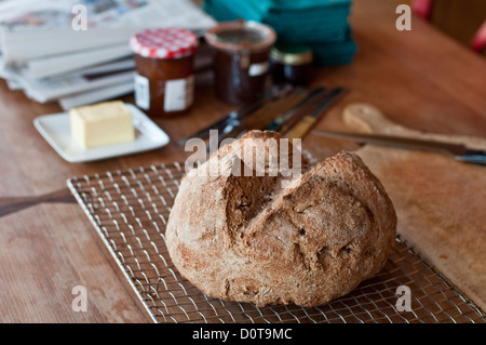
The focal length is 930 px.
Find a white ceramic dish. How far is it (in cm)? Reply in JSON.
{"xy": [82, 155], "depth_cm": 105.7}
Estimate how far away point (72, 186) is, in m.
0.977
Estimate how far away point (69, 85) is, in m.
1.175
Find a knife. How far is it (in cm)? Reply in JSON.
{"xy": [241, 113], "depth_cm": 115.3}
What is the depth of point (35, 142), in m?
1.099
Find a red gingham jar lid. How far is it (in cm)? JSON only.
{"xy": [164, 43], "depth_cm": 113.1}
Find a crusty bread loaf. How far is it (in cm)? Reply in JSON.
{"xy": [280, 228], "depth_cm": 83.3}
